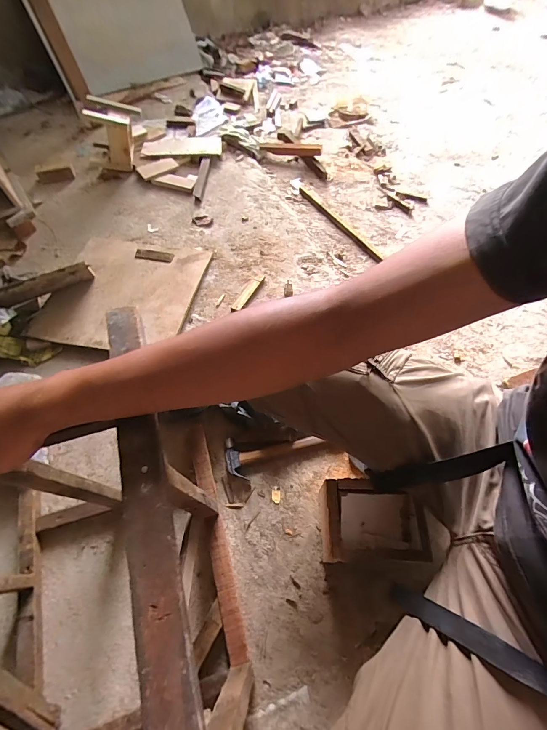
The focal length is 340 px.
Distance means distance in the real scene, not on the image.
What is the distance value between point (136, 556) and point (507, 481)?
35.3 centimetres

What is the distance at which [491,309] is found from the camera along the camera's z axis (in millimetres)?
230

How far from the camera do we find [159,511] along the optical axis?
0.274 metres

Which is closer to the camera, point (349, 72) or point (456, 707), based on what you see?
point (456, 707)

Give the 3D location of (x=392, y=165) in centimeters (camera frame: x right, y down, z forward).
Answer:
(44.1, -73.9, 124.6)

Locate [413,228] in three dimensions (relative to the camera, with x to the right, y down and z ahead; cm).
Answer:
(45.4, -44.2, 108.9)

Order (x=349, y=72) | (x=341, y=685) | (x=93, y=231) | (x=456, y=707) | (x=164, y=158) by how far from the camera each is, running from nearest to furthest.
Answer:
1. (x=456, y=707)
2. (x=341, y=685)
3. (x=93, y=231)
4. (x=164, y=158)
5. (x=349, y=72)

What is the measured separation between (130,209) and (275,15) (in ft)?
4.738

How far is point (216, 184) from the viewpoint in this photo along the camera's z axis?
1.120 m

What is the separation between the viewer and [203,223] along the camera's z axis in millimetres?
1038

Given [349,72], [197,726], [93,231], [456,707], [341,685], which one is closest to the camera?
[197,726]

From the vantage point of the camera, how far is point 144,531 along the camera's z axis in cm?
26.2

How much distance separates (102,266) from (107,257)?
0.037 metres

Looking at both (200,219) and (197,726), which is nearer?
(197,726)

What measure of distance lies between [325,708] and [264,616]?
0.145 meters

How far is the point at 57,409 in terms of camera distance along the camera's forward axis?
0.270 metres

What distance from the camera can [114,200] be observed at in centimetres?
108.3

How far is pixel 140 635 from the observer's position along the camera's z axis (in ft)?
0.771

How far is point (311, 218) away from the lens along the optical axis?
1097 millimetres

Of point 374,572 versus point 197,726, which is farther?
point 374,572

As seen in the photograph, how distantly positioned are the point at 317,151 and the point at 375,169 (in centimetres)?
22.6

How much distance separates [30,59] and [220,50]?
794 mm

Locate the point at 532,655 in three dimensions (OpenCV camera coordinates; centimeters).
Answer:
(23.6, 26.4, 30.5)
